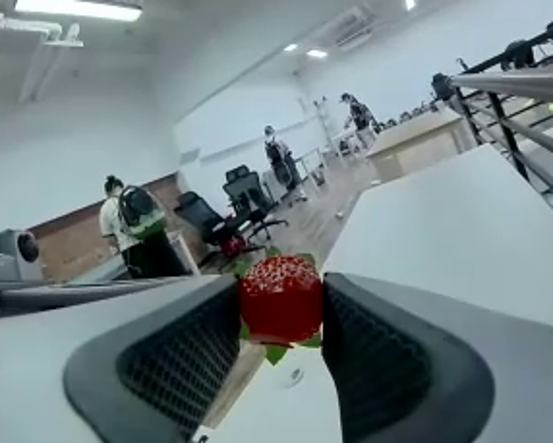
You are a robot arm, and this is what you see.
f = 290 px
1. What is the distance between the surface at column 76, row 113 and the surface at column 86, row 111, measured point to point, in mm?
Roughly 135 millimetres in a straight line.
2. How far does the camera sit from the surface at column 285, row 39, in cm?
Around 270.6 centimetres.
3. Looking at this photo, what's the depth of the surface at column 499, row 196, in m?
Its depth is about 0.664 metres.
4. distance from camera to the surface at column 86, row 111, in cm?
Looks like 303.9 centimetres.
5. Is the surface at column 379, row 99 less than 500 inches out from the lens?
Yep
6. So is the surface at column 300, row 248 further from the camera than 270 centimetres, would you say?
Yep
